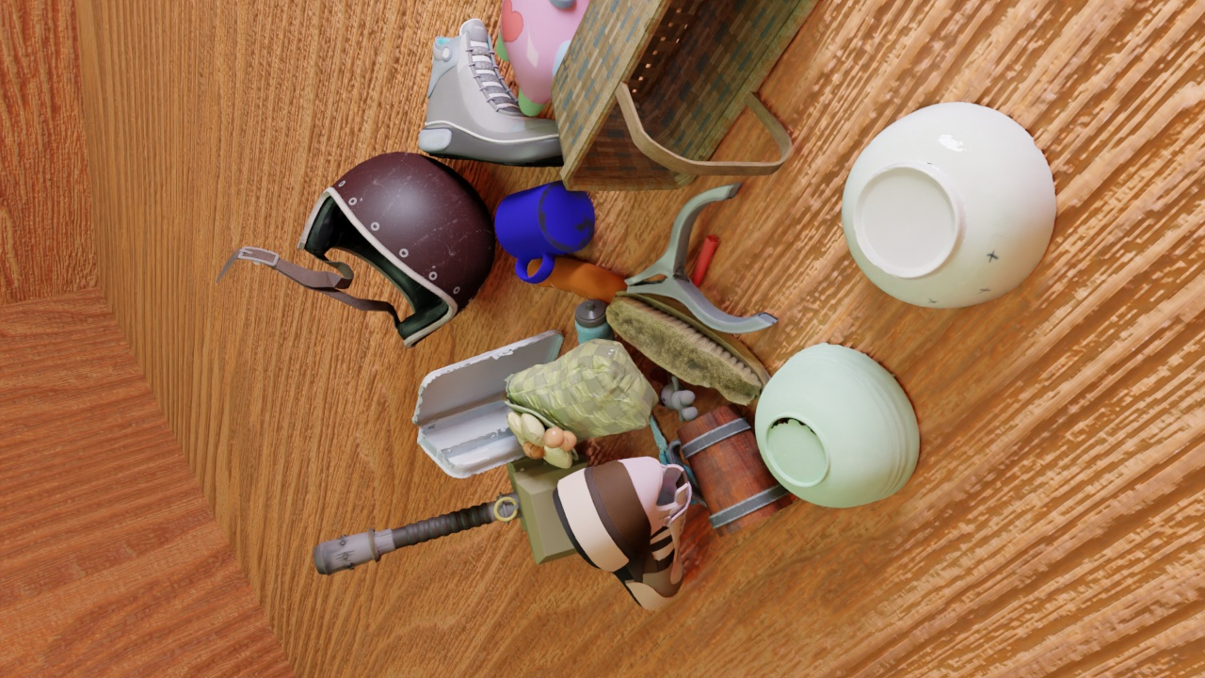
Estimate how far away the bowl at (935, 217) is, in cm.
63.2
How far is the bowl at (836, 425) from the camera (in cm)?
75.9
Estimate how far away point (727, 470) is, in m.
0.828
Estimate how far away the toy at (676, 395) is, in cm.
90.5
